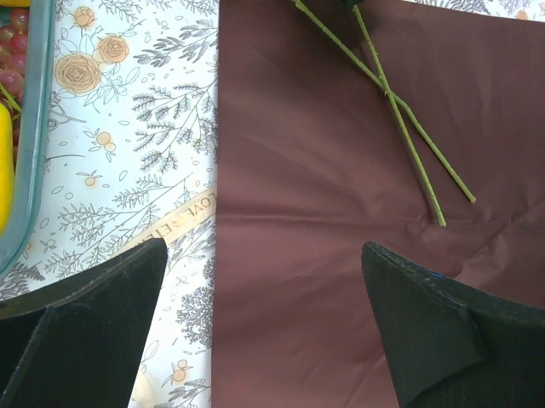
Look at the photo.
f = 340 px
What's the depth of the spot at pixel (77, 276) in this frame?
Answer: 9.7 centimetres
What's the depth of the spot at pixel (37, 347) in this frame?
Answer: 6.6 centimetres
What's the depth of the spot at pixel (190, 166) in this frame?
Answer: 33.0 centimetres
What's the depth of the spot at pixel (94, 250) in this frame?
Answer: 30.6 centimetres
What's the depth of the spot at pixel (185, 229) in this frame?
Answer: 32.6 centimetres
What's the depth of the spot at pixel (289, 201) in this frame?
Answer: 34.9 centimetres
